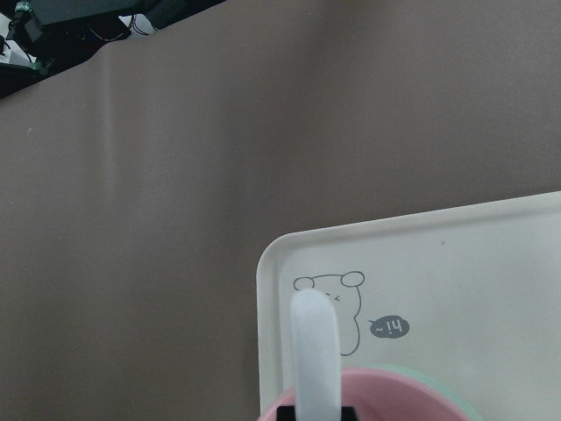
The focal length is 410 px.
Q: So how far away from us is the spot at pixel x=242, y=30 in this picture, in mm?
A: 442mm.
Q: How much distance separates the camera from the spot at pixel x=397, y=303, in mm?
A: 302mm.
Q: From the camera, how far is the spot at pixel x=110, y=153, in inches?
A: 18.9in.
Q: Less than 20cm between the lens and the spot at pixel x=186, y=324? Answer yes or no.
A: No.
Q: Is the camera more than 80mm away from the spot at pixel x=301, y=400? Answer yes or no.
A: Yes.
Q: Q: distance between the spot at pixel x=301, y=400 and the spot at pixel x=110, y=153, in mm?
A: 417mm.
